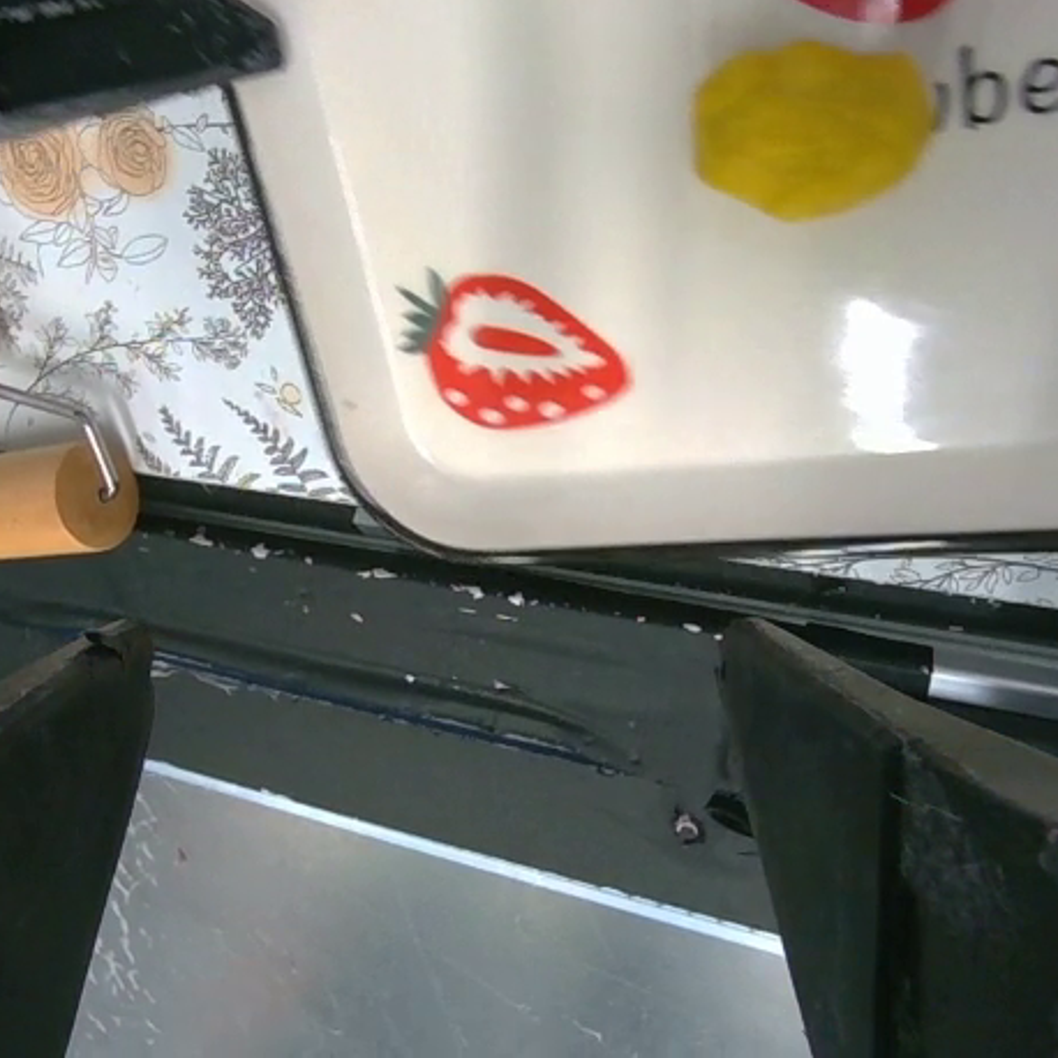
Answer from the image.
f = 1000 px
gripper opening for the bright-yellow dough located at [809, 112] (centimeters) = 5
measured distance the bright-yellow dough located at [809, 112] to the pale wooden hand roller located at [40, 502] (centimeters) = 27
